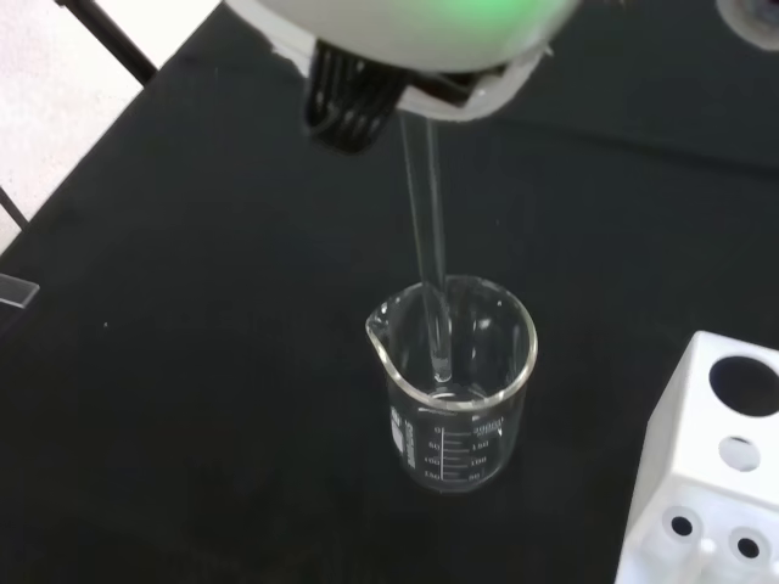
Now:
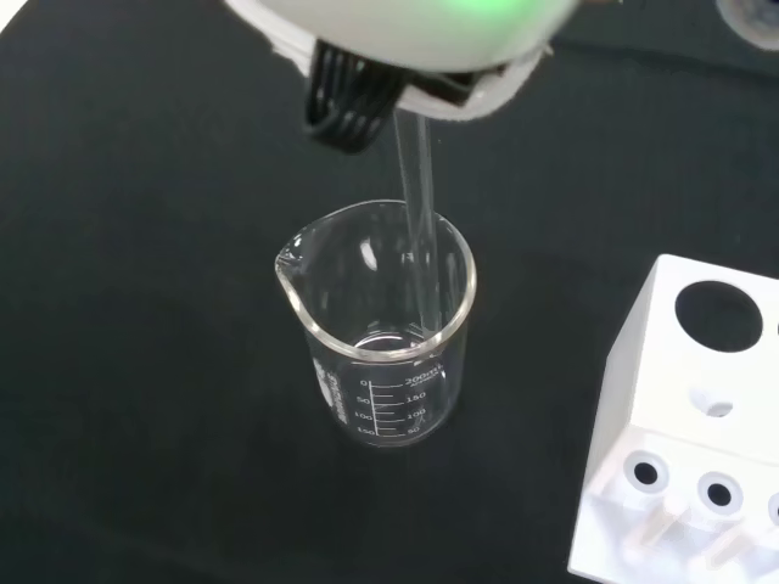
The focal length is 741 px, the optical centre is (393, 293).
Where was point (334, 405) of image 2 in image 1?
[405, 451]
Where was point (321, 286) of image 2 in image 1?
[404, 344]
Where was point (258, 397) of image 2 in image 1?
[336, 442]
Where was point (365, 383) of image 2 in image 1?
[439, 430]
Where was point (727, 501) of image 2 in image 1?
[755, 554]
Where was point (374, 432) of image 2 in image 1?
[439, 477]
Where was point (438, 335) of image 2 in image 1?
[501, 393]
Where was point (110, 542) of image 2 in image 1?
[206, 563]
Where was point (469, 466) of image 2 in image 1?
[522, 513]
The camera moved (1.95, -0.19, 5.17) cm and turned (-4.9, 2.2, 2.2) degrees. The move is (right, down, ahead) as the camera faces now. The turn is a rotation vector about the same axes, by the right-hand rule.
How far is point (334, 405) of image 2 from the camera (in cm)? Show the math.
In image 1: (405, 451)
Lens distortion: small
With the camera's turn undone = (405, 451) rotated by (4.9, -2.2, -2.2) degrees = (381, 386)
Shift in x = 381 - 334 = 47 px
Pixels from centre = 381 - 393 = -12 px
Depth = (focal length * move right - pixels from centre * move ahead) / shift = (741 * 1.95 - (-12) * 5.17) / 47 = (1444.95 - (-62.04)) / 47 = 1506.99 / 47 = 32.1 cm
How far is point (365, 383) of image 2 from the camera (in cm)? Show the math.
In image 1: (439, 430)
Lens distortion: small
With the camera's turn undone = (439, 430) rotated by (4.9, -2.2, -2.2) degrees = (414, 364)
Shift in x = 414 - 365 = 49 px
Pixels from centre = 414 - 393 = 21 px
Depth = (focal length * move right - pixels from centre * move ahead) / shift = (741 * 1.95 - 21 * 5.17) / 49 = (1444.95 - 108.57) / 49 = 1336.38 / 49 = 27.3 cm
